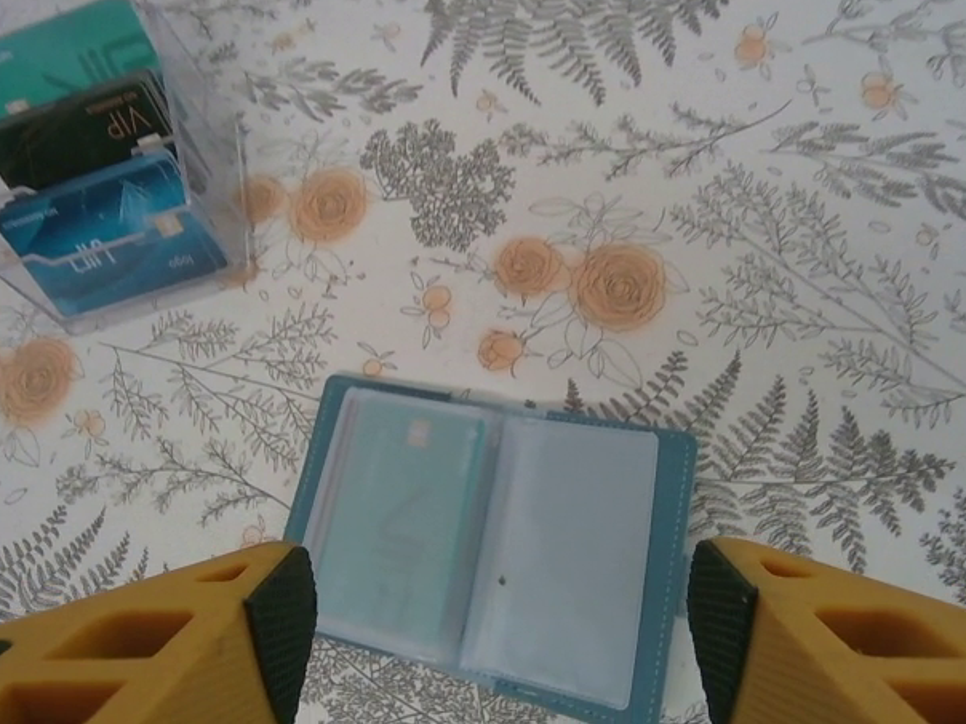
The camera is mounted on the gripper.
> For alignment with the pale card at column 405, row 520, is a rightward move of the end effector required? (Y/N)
N.
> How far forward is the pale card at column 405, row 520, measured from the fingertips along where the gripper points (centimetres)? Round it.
12 cm.
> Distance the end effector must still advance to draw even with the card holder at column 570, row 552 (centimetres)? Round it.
10 cm.
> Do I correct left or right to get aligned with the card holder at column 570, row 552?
Right.
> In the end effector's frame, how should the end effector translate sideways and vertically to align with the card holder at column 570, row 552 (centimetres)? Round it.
Right 3 cm, then down 10 cm.
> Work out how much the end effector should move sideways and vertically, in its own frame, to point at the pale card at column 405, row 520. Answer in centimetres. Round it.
Left 4 cm, then down 10 cm.
